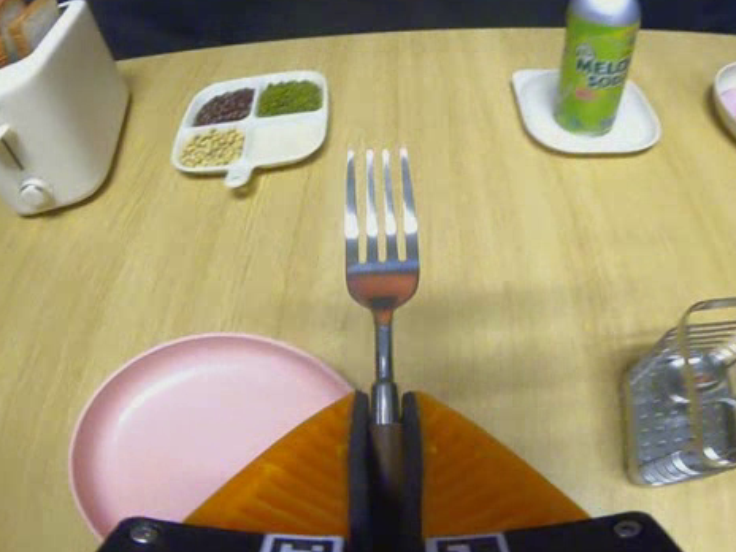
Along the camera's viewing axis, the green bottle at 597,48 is 35.4 centimetres out.
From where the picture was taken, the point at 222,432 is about 31.9 centimetres away.
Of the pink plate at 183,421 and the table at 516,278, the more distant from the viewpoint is the table.
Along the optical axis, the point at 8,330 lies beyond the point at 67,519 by 10.0 centimetres.
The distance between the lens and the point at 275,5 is 66.7 centimetres.
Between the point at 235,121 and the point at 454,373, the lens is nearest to the point at 454,373.
